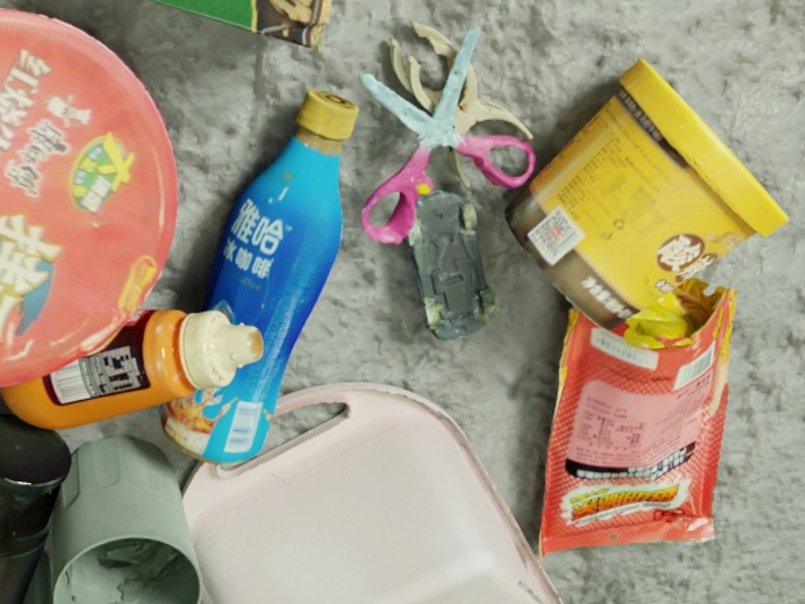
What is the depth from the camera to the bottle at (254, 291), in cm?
69.9
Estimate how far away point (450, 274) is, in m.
0.718
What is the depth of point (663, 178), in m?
0.640
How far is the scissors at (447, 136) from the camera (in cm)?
67.8
